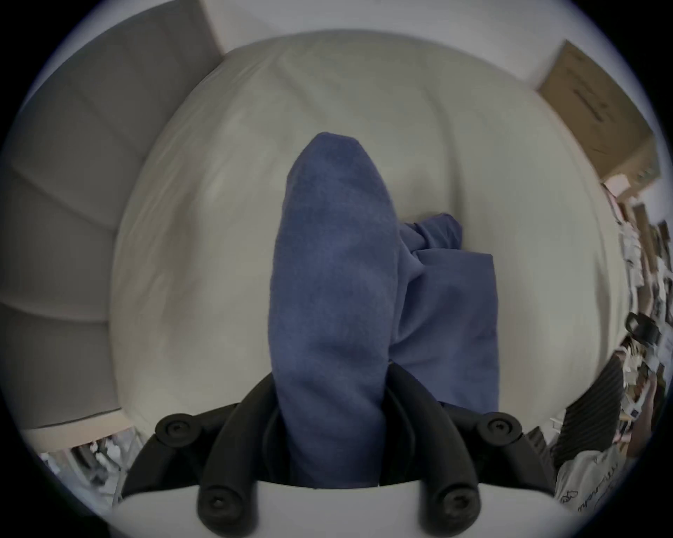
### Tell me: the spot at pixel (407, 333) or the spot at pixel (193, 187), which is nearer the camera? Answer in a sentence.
In the depth comparison of the spot at pixel (407, 333) and the spot at pixel (193, 187), the closer one is the spot at pixel (407, 333).

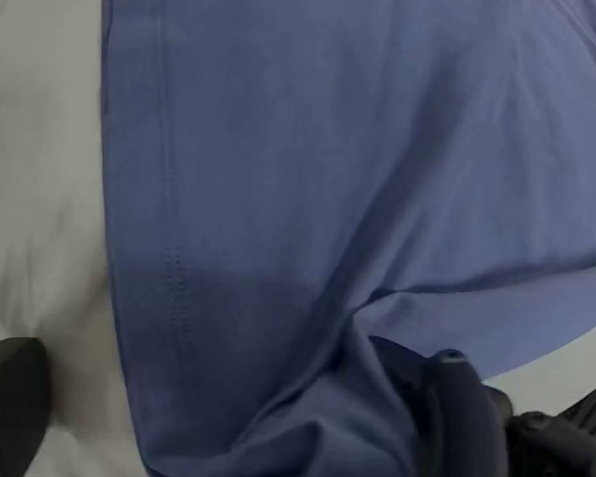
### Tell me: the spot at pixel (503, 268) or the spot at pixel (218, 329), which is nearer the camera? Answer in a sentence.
In the depth comparison of the spot at pixel (503, 268) and the spot at pixel (218, 329), the closer one is the spot at pixel (218, 329).

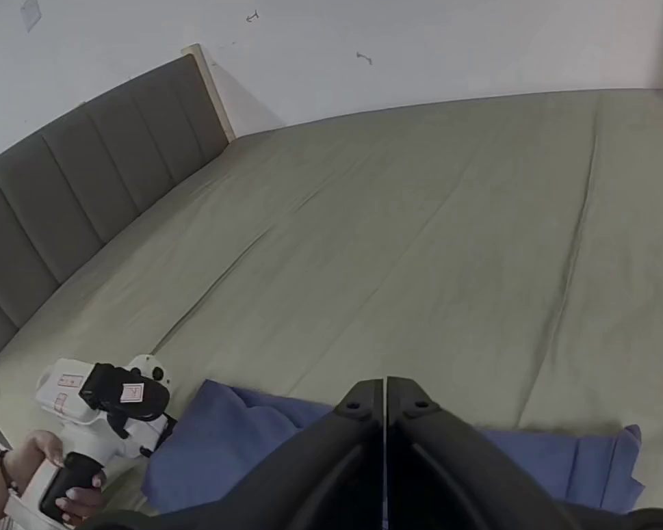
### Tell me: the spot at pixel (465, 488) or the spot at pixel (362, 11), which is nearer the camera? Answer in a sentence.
In the depth comparison of the spot at pixel (465, 488) and the spot at pixel (362, 11), the closer one is the spot at pixel (465, 488).

